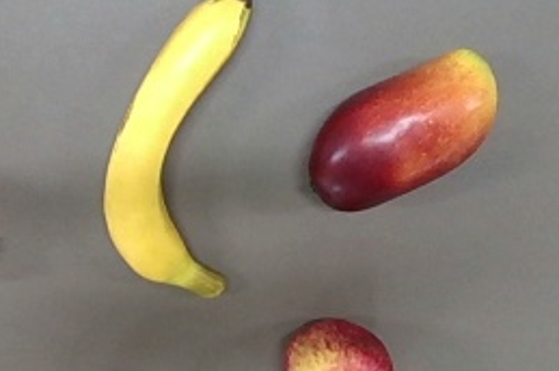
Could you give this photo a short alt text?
A banana, a mango-like fruit and a partly visible round red fruit lie on a plain grey surface.

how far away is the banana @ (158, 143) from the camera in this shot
19 inches

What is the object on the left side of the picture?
a banana

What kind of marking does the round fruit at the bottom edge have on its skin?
yellowish mottled patches on red

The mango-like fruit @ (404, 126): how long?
5 inches

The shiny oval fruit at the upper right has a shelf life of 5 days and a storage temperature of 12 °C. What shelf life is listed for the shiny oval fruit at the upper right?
5 days

